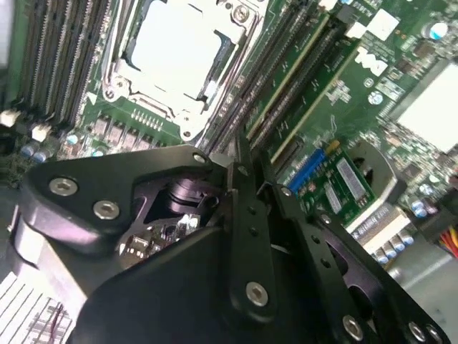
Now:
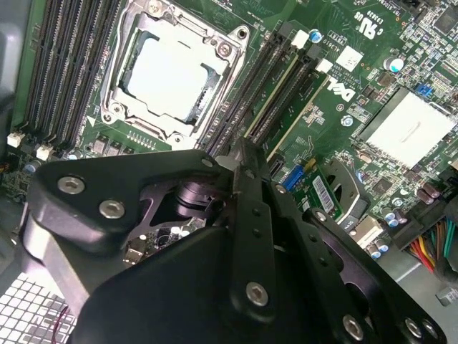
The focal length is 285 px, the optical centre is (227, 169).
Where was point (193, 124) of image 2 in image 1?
[204, 101]
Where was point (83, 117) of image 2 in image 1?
[83, 94]
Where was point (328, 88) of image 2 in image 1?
[356, 60]
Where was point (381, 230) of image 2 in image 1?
[407, 220]
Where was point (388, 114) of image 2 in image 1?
[423, 90]
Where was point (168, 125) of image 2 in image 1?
[176, 103]
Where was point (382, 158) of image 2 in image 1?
[412, 141]
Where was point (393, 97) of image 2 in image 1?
[430, 70]
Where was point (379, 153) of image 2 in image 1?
[410, 135]
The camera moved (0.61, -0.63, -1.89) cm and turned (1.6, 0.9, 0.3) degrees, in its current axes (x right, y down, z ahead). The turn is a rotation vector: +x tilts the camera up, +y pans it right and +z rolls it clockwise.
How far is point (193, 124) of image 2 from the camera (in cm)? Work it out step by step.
Match in image 1: (204, 101)
Lens distortion: small
Without the rotation = (204, 101) rotated by (-1.6, -0.9, -0.3) degrees = (199, 109)
Disparity in y = 109 - 124 = -15 px
Pixels from centre = 109 - 169 = -60 px
Depth = (focal length × move down - pixels from centre × move ahead) / disparity = (285 × (-0.63) - (-60) × (-1.89)) / (-15) = (-179.55 - 113.4) / (-15) = -292.95 / (-15) = 19.5 cm
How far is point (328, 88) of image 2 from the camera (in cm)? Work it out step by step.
Match in image 1: (356, 60)
Lens distortion: small
Without the rotation = (356, 60) rotated by (-1.6, -0.9, -0.3) degrees = (349, 69)
Disparity in x = 349 - 328 = 21 px
Pixels from centre = 349 - 227 = 122 px
Depth = (focal length × move right - pixels from centre × move ahead) / disparity = (285 × 0.61 - 122 × (-1.89)) / 21 = (173.85 - (-230.58)) / 21 = 404.43 / 21 = 19.3 cm
